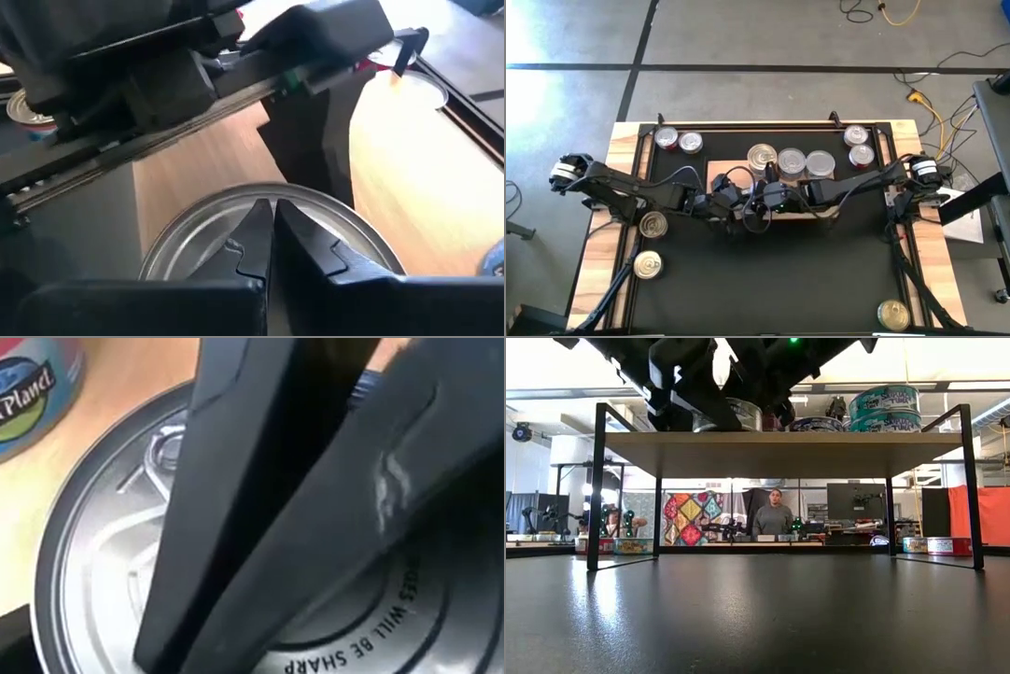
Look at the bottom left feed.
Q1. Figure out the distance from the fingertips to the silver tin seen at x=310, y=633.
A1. 34 millimetres

